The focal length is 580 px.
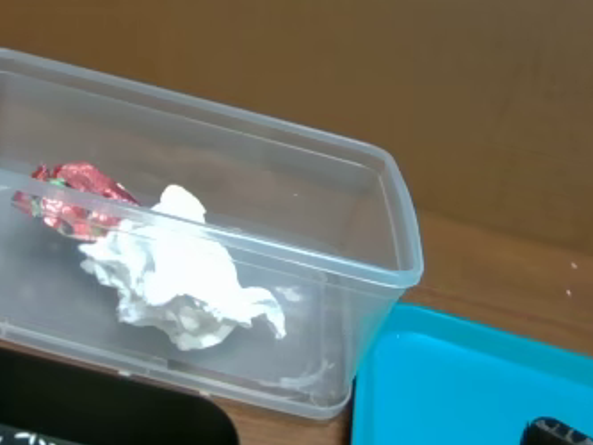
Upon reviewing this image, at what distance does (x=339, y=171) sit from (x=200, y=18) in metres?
0.23

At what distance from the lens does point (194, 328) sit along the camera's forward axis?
304 millimetres

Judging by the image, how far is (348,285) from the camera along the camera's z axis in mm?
280

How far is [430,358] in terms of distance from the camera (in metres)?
0.40

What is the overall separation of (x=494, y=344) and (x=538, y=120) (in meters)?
0.26

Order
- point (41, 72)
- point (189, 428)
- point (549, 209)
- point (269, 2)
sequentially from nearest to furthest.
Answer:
1. point (189, 428)
2. point (41, 72)
3. point (269, 2)
4. point (549, 209)

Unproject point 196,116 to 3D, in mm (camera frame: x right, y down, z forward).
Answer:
(-74, -78, 424)

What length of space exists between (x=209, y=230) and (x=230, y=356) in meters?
0.08

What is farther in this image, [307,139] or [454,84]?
[454,84]

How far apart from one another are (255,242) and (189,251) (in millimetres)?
33

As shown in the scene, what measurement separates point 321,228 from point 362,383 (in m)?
0.15

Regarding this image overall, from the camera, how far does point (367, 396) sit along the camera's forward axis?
34.7 centimetres

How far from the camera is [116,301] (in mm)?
298

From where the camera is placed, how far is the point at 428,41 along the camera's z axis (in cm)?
55.4

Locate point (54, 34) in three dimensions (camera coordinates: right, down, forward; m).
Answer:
(-0.243, -0.189, 0.563)

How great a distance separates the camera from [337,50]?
1.839 ft

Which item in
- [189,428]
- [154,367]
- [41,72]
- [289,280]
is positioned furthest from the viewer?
[41,72]

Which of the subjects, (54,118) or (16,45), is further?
(16,45)

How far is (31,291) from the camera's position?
11.74 inches

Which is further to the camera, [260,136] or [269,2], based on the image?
[269,2]

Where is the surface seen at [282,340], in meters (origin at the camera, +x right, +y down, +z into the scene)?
(-0.008, 0.062, 0.304)

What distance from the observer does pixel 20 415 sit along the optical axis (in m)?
0.26

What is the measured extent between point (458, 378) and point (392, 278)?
6.11 inches
